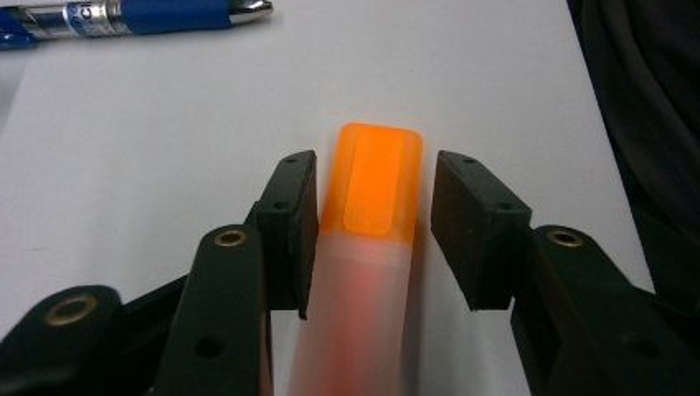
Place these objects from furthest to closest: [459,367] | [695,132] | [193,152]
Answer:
[695,132]
[193,152]
[459,367]

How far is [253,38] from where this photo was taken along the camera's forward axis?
0.138 meters

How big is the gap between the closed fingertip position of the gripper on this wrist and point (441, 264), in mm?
26

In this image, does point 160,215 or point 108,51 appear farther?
point 108,51

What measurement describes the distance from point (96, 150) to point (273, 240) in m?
0.090

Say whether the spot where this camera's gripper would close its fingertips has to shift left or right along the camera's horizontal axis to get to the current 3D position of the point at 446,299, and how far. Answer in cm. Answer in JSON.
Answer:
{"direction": "right", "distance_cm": 1.8}

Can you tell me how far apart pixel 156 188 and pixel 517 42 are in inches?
5.60

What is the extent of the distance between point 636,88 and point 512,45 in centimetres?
14.9

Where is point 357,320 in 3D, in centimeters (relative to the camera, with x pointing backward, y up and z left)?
(-8.9, -3.0, -0.2)

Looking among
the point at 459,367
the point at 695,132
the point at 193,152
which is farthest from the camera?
the point at 695,132

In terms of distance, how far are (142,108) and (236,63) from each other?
3.7cm

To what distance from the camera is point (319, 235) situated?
9.8 centimetres

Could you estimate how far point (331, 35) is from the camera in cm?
13.9

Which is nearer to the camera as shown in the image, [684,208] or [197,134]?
[197,134]

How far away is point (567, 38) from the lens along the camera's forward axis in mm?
139

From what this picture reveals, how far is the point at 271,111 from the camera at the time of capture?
0.127 m

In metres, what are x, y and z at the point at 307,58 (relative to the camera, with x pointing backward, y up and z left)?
(-0.135, 0.053, 0.016)

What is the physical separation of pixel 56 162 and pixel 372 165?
0.107 metres

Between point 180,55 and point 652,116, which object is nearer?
point 180,55

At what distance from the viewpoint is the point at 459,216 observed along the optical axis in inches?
3.12

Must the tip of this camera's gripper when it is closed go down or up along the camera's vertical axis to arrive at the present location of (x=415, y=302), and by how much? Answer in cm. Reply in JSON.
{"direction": "down", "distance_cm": 2.8}

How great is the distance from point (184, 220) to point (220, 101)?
0.148 ft

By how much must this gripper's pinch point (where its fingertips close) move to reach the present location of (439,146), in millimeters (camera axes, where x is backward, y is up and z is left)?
(-10, 20, -21)

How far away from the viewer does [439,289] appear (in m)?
0.105

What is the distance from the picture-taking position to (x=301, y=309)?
8.0 centimetres

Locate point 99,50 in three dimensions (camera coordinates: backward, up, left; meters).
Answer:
(-0.137, 0.057, 0.096)

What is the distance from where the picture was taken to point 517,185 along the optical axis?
0.117 m
